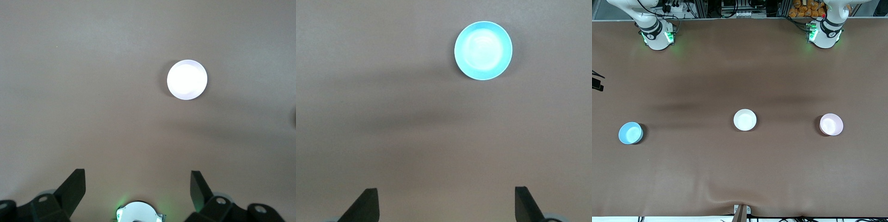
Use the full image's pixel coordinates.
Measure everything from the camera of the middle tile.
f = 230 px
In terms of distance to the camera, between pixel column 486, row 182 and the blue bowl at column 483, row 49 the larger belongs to pixel column 486, row 182.
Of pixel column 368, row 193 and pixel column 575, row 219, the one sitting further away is pixel column 575, row 219.
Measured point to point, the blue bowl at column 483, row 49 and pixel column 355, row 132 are 14.9 inches apart.
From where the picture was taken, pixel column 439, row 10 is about 19.5 inches away.
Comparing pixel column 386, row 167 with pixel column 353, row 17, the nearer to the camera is pixel column 353, row 17.
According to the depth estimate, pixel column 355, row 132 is 23.9 inches from the camera.
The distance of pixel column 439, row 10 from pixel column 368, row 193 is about 17.3 inches.
